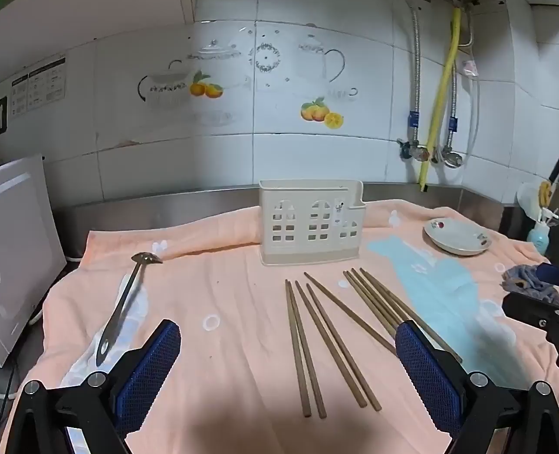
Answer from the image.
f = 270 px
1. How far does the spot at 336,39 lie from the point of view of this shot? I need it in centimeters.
46.8 cm.
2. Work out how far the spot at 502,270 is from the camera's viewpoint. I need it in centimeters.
43.6 cm.
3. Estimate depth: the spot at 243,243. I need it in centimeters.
52.8 cm.
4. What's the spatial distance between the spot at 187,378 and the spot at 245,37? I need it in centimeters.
57.1 cm.
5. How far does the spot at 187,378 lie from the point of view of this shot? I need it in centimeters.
24.2 cm.
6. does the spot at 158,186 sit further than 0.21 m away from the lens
Yes.
